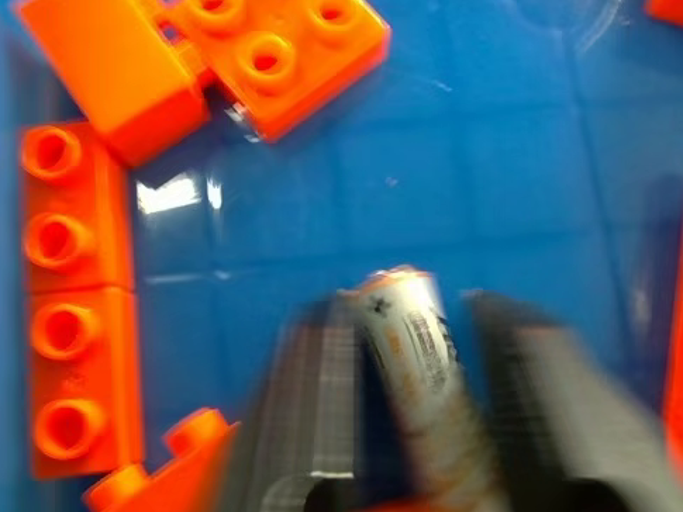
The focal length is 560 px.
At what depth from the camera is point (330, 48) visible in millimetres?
108

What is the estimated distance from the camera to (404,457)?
0.10 metres

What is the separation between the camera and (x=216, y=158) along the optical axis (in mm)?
113

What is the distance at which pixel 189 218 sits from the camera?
0.362 feet

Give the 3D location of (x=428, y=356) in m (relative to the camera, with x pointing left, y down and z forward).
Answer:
(-0.014, 0.016, 0.090)

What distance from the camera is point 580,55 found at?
4.76 inches

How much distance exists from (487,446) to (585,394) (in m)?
0.02

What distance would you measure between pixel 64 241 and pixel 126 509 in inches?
1.93

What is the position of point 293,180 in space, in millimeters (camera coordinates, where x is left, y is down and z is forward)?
(10, -15, 113)

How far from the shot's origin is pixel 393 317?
9.1 cm

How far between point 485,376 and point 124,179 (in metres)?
0.08

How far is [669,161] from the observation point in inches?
4.50

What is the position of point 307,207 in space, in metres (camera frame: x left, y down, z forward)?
(0.007, -0.010, 0.112)

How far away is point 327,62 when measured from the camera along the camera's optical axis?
108 mm

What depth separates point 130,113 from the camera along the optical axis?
9.8 cm
